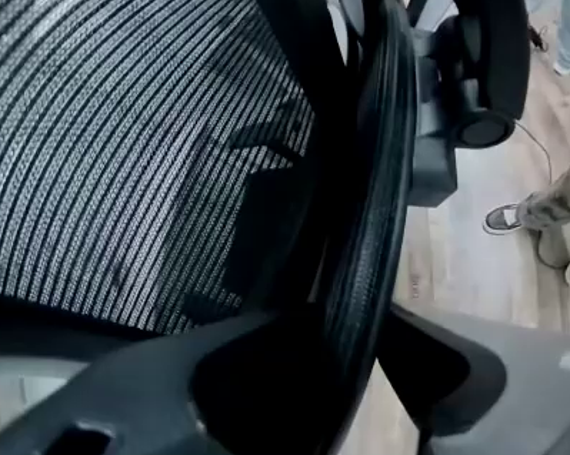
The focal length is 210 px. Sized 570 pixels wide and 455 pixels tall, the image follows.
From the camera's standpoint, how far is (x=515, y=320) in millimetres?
479

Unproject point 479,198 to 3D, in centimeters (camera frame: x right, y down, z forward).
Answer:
(79.6, -10.1, 65.6)

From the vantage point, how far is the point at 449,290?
2.253 ft

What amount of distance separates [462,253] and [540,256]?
0.318 m

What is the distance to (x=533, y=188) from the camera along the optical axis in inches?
19.10

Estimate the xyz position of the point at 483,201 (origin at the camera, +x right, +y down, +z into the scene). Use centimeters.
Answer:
(80.3, -8.7, 64.0)

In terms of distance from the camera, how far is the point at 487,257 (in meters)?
0.599

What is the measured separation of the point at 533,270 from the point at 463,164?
549 millimetres

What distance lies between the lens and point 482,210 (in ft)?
2.101

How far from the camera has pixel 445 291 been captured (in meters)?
0.698

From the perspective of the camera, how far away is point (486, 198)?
632 millimetres

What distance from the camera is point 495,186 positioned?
0.610 meters

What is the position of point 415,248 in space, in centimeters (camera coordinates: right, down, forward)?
(55.6, 10.7, 82.6)

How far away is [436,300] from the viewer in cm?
71.5
